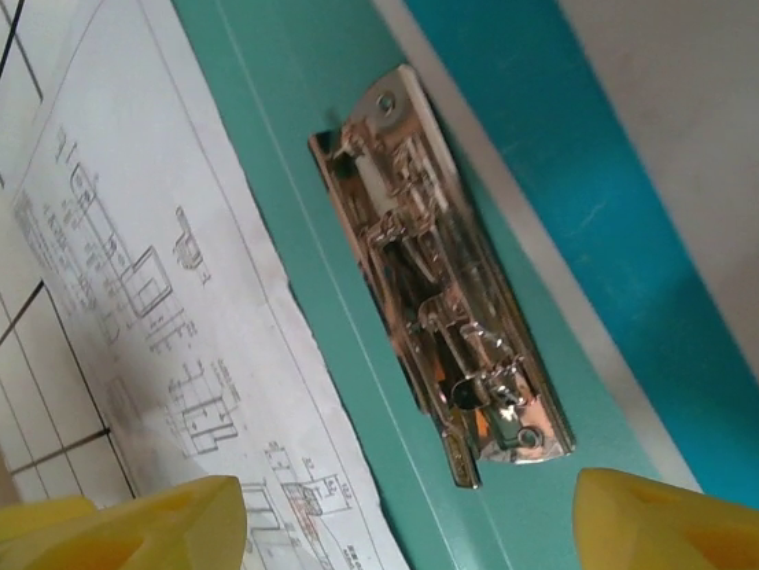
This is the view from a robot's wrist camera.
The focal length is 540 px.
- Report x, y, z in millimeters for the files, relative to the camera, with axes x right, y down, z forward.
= (-102, 4, 239)
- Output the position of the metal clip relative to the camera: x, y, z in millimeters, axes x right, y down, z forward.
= (9, -5, 134)
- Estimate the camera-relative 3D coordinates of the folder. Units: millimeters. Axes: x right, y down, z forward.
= (-28, -38, 161)
